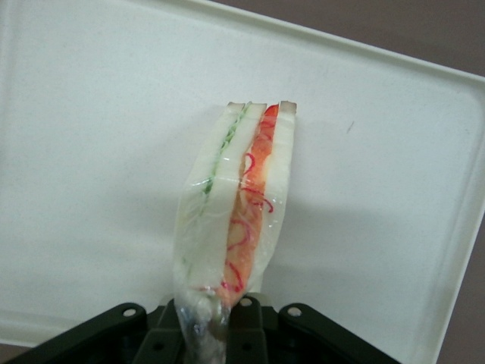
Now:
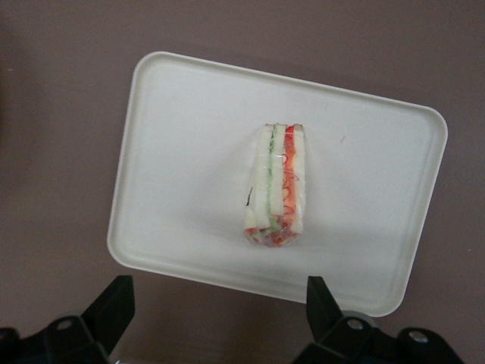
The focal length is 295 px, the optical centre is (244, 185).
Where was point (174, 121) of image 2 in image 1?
[67, 88]
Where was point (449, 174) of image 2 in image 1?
out of view
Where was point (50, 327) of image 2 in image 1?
on the gripper
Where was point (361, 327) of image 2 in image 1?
on the gripper
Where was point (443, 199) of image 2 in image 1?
out of view
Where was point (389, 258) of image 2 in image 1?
[413, 310]
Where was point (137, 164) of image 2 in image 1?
[1, 163]
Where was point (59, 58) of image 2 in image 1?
out of view
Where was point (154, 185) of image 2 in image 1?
[36, 198]
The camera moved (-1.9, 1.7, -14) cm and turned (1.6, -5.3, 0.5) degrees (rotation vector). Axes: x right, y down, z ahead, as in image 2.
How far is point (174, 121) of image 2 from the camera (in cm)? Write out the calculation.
In image 1: (67, 88)
Lens distortion: small
Without the rotation = (67, 88) rotated by (-1.6, 5.3, -0.5) degrees = (103, 103)
Parallax in x = 103 − 174 = -71 px
Pixels from centre = 103 − 244 = -141 px
Depth = (focal length × move right − pixels from centre × move ahead) ÷ parallax = (295 × (-1.9) − (-141) × (-14)) ÷ (-71) = (-560.5 − 1974) ÷ (-71) = -2534.5 ÷ (-71) = 35.7 cm
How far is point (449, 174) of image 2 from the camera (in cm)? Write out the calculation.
In image 1: out of view, so can't triangulate
Depth by eye ≈ 35.4 cm
